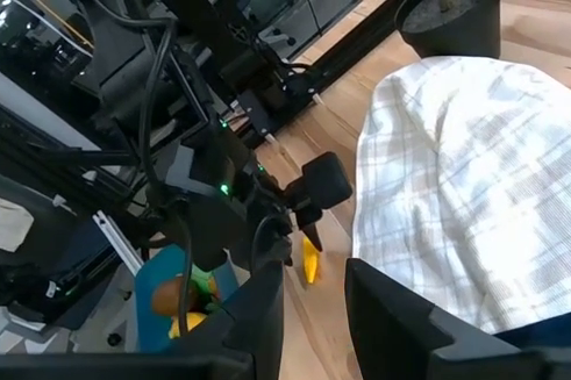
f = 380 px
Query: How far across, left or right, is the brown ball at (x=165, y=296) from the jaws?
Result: left: 15.9 centimetres
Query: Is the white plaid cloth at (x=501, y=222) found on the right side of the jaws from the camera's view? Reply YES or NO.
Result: YES
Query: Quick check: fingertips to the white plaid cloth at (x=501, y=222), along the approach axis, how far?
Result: approximately 21.1 centimetres
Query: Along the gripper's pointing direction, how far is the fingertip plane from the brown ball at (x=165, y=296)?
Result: approximately 31.0 centimetres
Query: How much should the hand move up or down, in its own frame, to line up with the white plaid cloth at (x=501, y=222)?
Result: down: 7.2 centimetres
